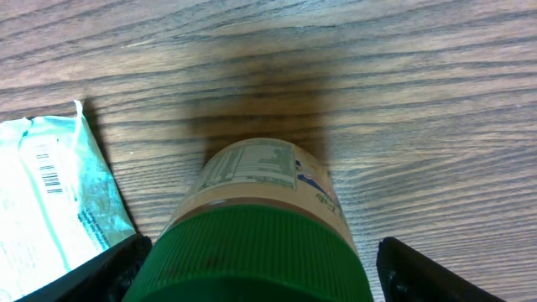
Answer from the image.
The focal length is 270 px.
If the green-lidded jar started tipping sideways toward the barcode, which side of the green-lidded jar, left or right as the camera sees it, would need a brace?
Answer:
Left
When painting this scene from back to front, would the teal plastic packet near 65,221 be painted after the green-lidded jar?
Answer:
No
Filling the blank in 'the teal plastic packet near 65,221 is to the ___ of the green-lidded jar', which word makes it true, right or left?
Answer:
Left
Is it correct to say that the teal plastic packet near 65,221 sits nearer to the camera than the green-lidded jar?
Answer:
No
